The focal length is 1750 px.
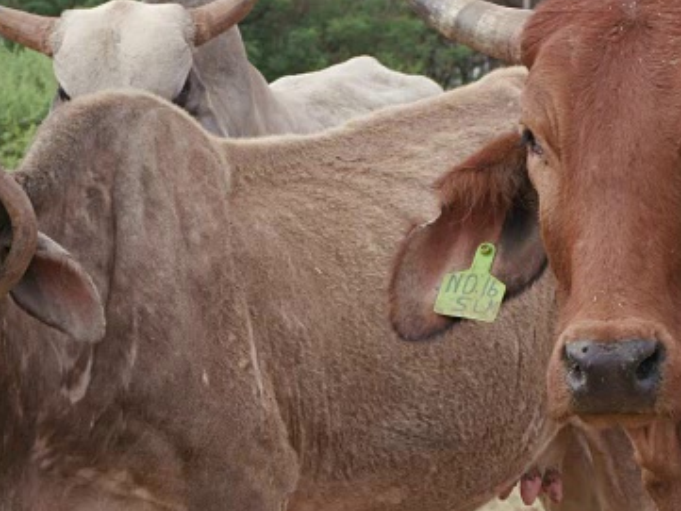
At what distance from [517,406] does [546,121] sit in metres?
2.36

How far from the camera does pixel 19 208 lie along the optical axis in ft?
15.2

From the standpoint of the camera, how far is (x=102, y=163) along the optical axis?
5228 millimetres

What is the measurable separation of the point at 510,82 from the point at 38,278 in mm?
2517

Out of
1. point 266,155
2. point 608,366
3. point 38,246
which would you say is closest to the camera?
point 608,366

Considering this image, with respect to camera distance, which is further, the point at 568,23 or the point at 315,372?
the point at 315,372

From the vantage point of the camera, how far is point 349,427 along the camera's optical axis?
5.54 metres

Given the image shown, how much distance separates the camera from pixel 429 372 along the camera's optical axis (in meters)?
5.75

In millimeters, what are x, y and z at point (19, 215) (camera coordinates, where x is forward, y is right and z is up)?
(4635, -857, 106)

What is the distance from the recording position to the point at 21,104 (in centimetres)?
1544

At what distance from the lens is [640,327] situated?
11.2ft

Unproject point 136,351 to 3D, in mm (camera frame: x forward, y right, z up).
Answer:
(5020, -588, -278)

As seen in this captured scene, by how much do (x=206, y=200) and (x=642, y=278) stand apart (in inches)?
83.5

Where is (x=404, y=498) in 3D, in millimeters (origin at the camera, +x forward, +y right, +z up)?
(5720, 210, -796)

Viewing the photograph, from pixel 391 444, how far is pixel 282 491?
0.50 meters

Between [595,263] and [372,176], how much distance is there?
2.59 m

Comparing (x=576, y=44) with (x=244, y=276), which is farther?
(x=244, y=276)

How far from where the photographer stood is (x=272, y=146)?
19.4 ft

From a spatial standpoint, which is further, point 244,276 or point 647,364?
point 244,276

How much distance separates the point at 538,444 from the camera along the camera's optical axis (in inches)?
245

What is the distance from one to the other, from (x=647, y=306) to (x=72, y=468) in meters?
2.07

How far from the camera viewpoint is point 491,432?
5.95 m

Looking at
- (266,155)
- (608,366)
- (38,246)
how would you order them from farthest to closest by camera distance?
(266,155) > (38,246) > (608,366)
